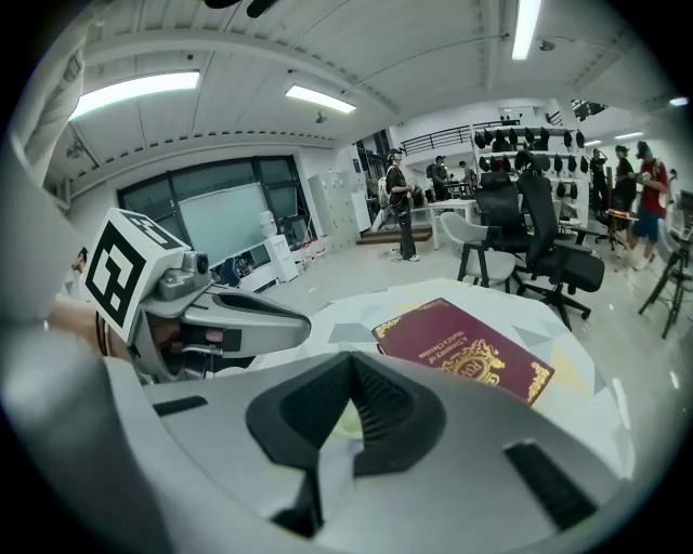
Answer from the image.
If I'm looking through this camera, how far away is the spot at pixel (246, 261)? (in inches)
117.9 in
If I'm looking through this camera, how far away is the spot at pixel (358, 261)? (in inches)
117.2 in
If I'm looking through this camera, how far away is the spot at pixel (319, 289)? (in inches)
91.9 in
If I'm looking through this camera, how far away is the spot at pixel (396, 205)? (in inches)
85.5 in
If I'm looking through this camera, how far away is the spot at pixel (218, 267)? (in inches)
98.0 in
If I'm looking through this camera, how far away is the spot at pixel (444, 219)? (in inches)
41.9 in
